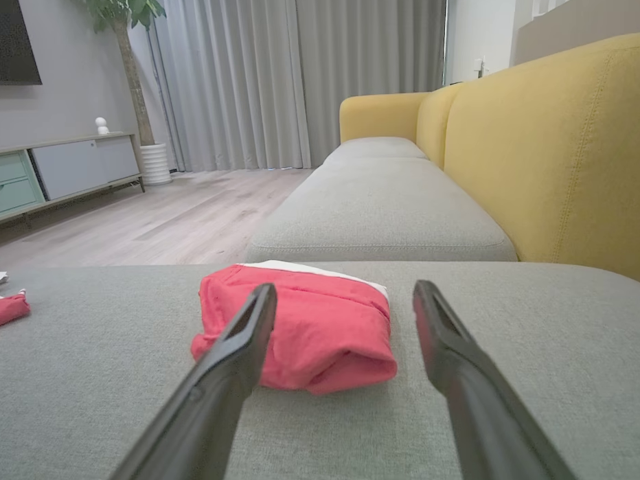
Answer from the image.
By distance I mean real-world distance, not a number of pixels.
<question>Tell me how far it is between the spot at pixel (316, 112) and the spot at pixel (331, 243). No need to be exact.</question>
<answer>325 cm</answer>
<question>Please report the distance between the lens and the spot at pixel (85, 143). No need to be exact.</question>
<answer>248 cm</answer>
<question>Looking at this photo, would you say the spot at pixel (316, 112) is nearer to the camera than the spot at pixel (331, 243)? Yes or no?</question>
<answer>no</answer>
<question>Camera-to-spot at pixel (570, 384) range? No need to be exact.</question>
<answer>24 cm</answer>
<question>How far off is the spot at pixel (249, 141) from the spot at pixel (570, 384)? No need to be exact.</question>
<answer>391 cm</answer>
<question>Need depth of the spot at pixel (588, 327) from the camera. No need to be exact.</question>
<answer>30 cm</answer>
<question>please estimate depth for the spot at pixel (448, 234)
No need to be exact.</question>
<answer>65 cm</answer>
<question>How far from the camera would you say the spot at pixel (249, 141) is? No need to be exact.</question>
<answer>384 cm</answer>
